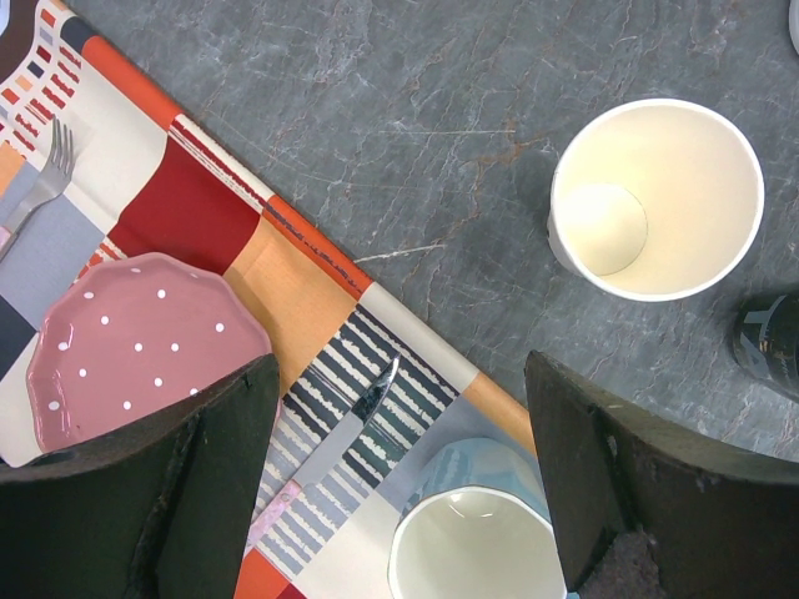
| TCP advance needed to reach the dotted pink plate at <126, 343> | 12.6 cm |
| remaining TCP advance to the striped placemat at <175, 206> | 20.3 cm |
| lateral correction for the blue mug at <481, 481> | Right 3.7 cm |
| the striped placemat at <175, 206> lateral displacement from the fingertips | Left 16.9 cm |
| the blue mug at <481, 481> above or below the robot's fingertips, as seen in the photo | Below |
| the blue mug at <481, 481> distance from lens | 23.3 cm |
